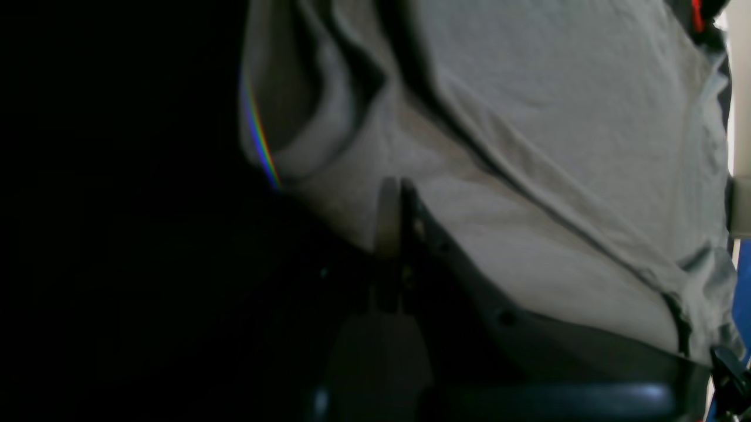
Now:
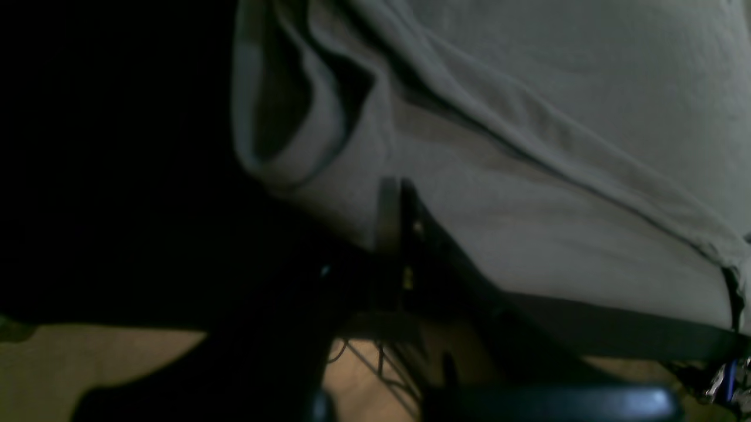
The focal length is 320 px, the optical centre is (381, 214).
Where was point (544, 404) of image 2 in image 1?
on the gripper
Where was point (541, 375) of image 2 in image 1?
on the gripper
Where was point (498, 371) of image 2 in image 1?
on the gripper
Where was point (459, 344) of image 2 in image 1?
on the gripper
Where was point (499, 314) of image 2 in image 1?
on the gripper
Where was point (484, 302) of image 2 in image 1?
on the gripper
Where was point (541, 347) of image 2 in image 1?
on the gripper
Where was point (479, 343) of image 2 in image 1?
on the gripper
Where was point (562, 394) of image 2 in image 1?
on the gripper
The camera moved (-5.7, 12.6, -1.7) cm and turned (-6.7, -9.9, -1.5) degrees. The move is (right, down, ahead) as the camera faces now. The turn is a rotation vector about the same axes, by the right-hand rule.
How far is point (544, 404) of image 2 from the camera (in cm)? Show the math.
Same point in image 1: it moves with the camera, so can't triangulate
Depth by eye ≈ 4.3 cm
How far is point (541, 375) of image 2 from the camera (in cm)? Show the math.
Same point in image 1: it moves with the camera, so can't triangulate
Depth by eye ≈ 5.1 cm
